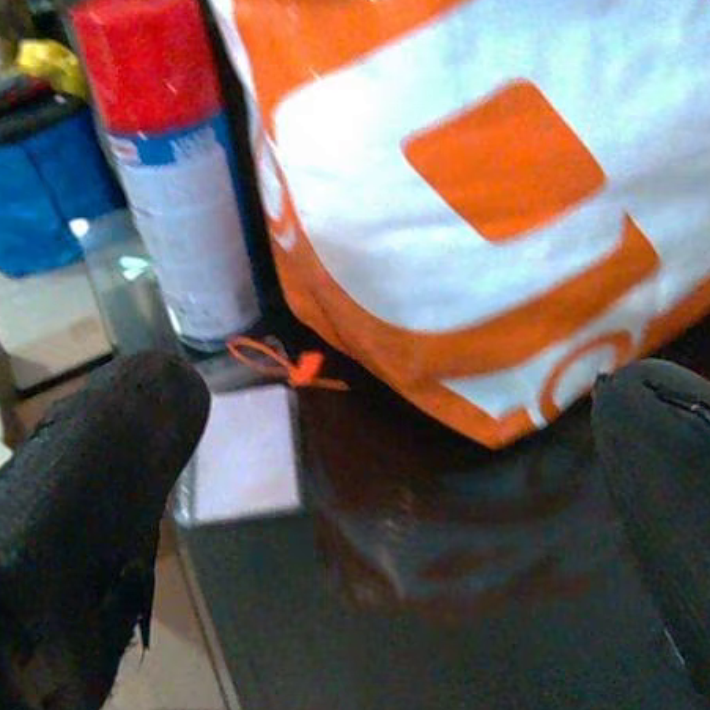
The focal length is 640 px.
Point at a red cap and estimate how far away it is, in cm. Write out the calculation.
Location: (144, 41)
Endpoints: (86, 72), (209, 43)
Apparent size = sqrt((209 - 86)**2 + (72 - 43)**2) = 126 px
Real size ~ 5.6 cm
Depth = focal length * real size / apparent size = 640 * 5.6 / 126 = 28.4 cm
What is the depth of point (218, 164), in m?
0.316
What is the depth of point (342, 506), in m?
0.334
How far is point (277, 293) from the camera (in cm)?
38.1
